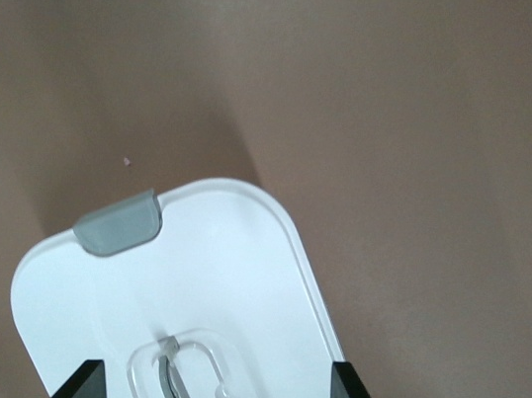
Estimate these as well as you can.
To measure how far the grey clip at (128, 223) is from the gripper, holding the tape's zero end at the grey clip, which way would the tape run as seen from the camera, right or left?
Right

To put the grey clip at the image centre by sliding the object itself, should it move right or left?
Right

